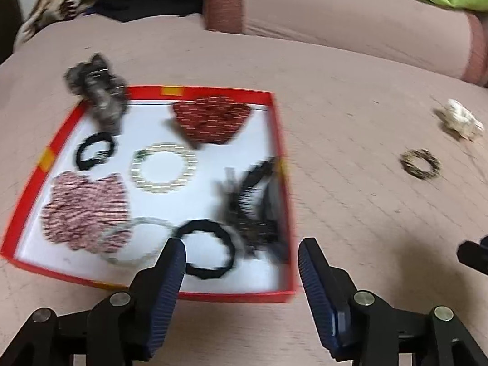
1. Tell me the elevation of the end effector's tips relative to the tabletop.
Approximately 107mm.
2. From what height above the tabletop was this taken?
Approximately 228mm.
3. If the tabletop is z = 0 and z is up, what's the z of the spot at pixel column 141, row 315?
Approximately 146mm.
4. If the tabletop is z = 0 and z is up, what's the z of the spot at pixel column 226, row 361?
Approximately 0mm.
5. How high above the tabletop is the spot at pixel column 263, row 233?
Approximately 38mm.
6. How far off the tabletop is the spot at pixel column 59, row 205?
Approximately 40mm.
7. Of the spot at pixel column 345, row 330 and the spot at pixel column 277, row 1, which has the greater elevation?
The spot at pixel column 345, row 330.
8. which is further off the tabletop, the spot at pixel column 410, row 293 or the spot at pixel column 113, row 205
The spot at pixel column 113, row 205.
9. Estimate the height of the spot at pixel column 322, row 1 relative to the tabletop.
Approximately 94mm.
